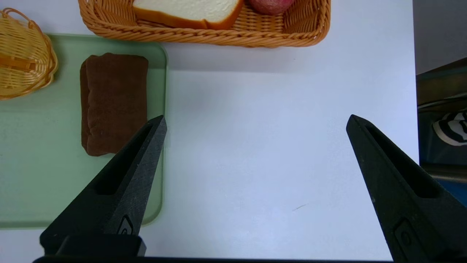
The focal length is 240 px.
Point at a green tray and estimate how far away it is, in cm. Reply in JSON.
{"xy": [49, 169], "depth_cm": 32.7}
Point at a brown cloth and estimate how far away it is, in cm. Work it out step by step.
Position in the image: (112, 73)
Edges: (81, 104), (146, 104)
Size in pixels = 146 - 81 = 65 px
Actual size ≈ 8.5 cm
Depth = focal length × actual size / size in pixels = 240 × 8.5 / 65 = 31.4 cm
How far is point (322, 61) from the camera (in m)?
0.383
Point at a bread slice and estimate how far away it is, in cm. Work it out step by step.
Position in the image: (185, 14)
Edges: (136, 14), (238, 14)
Size in pixels = 238 - 136 = 102 px
Actual size ≈ 14.0 cm
Depth = focal length × actual size / size in pixels = 240 × 14.0 / 102 = 32.9 cm
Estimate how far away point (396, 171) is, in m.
0.080
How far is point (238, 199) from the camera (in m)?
0.350
